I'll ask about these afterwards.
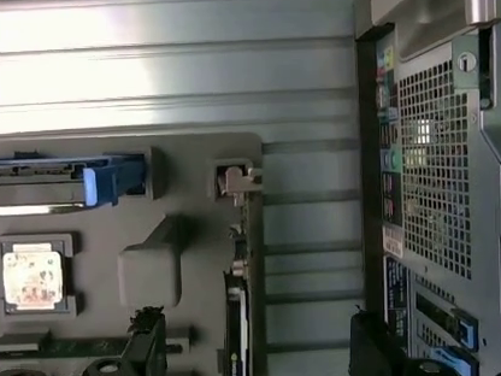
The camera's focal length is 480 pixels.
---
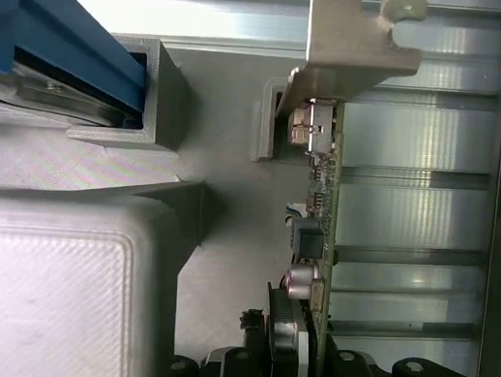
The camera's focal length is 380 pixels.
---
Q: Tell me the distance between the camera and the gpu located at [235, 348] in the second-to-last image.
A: 29.8 cm from the camera.
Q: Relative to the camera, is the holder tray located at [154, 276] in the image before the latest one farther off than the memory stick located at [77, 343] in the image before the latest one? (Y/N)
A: N.
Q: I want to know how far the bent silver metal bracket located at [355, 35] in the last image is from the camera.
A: Close to 7.1 cm.
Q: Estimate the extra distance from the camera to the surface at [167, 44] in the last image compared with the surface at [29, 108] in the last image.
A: My estimate is 8.1 cm.
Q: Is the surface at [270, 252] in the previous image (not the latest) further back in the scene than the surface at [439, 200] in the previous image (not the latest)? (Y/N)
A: Y.
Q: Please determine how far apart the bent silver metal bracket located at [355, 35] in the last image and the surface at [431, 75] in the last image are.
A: Best guess: 13.7 cm.
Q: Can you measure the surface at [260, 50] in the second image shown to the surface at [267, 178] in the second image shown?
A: I get 6.2 cm.
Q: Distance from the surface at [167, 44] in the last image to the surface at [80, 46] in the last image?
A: Just about 10.2 cm.
